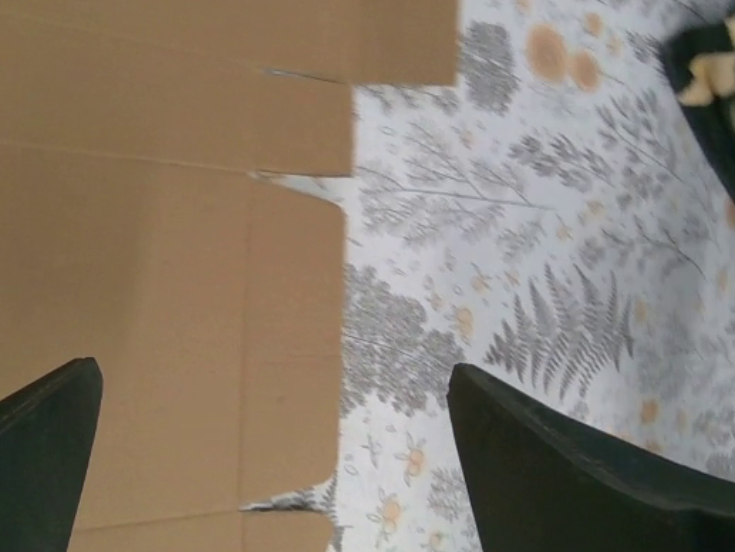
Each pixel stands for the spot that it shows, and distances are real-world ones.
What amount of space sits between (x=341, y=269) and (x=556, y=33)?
25.1 centimetres

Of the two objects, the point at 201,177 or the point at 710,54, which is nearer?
the point at 201,177

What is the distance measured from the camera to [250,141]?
1.078ft

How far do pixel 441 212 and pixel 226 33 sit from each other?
0.561ft

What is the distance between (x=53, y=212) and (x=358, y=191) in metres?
0.172

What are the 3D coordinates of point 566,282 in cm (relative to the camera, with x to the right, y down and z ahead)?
(14.3, 0.5, 46.8)

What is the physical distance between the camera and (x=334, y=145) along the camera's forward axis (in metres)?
0.358

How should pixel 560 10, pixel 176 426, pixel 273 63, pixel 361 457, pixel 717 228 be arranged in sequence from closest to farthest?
pixel 176 426 < pixel 273 63 < pixel 361 457 < pixel 560 10 < pixel 717 228

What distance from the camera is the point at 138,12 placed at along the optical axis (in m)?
0.296

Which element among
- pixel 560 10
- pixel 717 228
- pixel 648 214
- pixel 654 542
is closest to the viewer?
pixel 654 542

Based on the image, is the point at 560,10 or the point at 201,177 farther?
the point at 560,10

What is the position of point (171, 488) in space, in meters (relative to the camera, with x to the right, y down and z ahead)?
(-0.101, 0.109, 0.301)

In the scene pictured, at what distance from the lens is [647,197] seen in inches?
20.50

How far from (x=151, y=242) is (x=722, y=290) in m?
0.506

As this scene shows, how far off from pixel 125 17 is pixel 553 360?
357 millimetres

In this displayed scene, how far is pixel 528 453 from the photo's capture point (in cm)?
10.5

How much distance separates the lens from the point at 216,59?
0.319 m

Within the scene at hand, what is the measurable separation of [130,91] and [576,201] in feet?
1.072

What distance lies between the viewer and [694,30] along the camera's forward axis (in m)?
0.531

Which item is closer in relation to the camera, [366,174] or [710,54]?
[366,174]

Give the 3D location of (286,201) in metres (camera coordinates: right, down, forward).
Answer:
(-0.046, -0.042, 0.340)

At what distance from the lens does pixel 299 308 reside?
34.3 centimetres

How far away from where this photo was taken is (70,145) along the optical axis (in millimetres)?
276
